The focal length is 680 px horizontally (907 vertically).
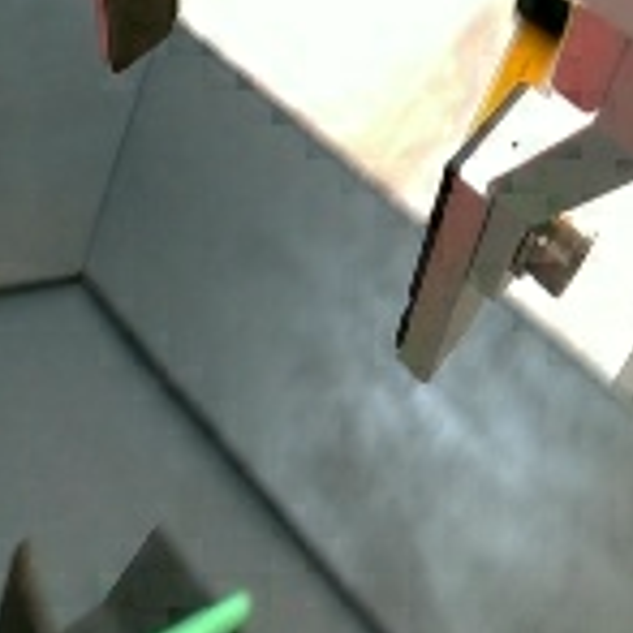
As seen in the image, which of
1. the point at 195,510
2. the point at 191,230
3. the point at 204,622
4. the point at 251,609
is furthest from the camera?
the point at 191,230

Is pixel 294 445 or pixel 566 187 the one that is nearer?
pixel 566 187

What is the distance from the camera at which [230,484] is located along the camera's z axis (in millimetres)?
466

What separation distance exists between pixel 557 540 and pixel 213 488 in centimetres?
22.2

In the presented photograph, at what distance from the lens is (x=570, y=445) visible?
1.558 ft

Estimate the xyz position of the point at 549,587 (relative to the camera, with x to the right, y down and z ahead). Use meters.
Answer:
(0.142, 0.126, 0.442)

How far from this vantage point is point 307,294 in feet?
1.70

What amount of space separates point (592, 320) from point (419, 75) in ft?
0.70

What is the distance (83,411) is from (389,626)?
223 mm

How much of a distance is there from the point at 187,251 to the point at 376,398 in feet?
0.57

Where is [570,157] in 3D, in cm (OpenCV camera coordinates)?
(3.7, -1.7, 10.4)

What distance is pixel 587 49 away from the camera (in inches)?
3.98

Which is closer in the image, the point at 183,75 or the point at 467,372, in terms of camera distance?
the point at 467,372

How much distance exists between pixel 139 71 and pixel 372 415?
0.32m

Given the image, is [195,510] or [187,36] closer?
[195,510]

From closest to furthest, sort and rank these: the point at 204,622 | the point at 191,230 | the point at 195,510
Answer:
the point at 204,622
the point at 195,510
the point at 191,230

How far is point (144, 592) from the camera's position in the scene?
1.106ft

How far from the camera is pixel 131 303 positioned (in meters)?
0.52

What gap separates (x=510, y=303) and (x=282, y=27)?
0.32 metres

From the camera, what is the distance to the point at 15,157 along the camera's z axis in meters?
0.48

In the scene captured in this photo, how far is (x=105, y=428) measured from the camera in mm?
437

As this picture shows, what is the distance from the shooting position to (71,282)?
53.0cm

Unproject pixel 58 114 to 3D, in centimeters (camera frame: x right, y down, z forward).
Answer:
(-20.7, -12.2, 51.7)
